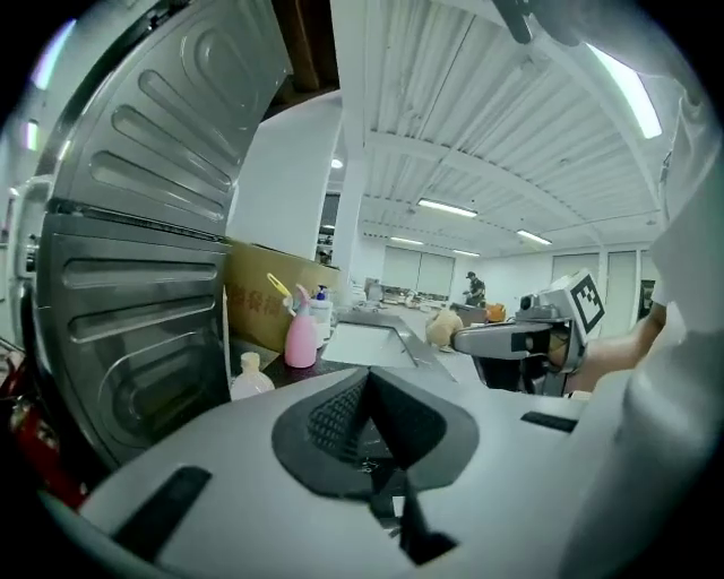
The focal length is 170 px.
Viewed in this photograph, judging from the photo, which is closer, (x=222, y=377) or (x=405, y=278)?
(x=222, y=377)

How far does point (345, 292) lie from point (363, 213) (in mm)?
3288

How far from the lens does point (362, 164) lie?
203.0 centimetres

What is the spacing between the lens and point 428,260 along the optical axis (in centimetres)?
464.3

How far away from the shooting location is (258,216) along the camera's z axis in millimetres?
1199

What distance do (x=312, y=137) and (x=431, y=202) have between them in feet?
7.375

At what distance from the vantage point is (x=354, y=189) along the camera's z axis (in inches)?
81.47

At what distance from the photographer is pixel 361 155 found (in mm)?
1884

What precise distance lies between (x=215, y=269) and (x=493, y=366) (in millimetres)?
695

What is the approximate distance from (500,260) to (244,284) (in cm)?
618.1

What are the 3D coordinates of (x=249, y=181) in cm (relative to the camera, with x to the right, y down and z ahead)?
(-99.0, -91.7, 116.9)

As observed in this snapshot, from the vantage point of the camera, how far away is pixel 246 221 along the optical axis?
3.919 ft

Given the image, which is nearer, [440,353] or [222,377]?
[222,377]

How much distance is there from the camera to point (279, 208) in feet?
3.956

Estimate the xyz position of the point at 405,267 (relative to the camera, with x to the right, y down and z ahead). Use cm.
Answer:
(114.8, -56.2, 466.0)

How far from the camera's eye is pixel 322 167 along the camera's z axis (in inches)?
47.41

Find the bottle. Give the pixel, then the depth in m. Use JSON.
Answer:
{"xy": [249, 380], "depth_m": 0.232}

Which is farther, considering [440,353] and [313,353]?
[440,353]
